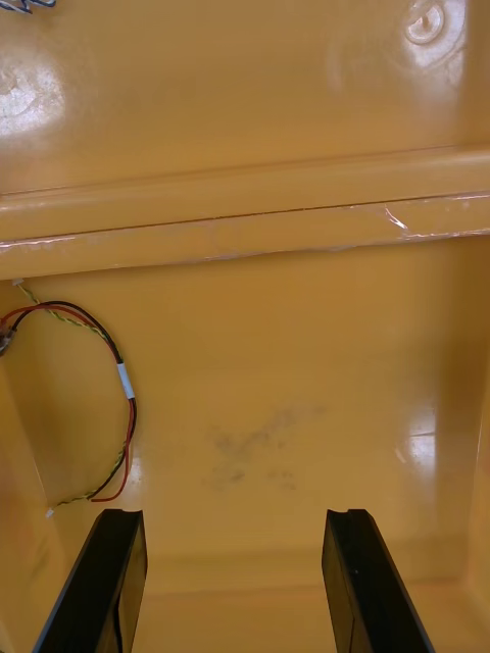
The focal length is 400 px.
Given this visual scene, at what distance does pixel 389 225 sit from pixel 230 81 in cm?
11.0

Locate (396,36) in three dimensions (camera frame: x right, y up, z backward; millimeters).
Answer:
(76, 138, -189)

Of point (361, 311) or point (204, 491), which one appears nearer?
point (361, 311)

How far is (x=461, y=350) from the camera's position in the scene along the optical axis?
0.243 meters

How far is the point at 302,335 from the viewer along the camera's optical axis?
0.788ft

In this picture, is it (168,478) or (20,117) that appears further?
(168,478)

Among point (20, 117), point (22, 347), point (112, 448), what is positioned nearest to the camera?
point (20, 117)

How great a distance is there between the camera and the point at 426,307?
0.769 feet

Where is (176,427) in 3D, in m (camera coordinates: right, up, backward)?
(-0.039, -0.066, -0.262)

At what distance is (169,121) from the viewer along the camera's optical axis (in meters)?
0.202

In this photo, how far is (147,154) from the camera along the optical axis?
0.680ft

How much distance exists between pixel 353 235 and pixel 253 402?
0.440 feet

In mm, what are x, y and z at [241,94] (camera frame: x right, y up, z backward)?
(3, 115, -198)

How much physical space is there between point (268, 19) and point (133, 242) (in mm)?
128

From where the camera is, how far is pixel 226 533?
11.44 inches

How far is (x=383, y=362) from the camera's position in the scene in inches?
9.68

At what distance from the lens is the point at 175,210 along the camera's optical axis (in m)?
0.155

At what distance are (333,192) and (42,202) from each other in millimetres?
112

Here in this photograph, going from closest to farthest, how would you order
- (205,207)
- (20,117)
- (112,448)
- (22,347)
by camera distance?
(205,207) → (20,117) → (22,347) → (112,448)

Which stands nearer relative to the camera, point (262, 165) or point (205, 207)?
point (205, 207)

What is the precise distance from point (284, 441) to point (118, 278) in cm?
14.7

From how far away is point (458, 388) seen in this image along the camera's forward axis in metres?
0.252

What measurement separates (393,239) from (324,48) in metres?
0.107
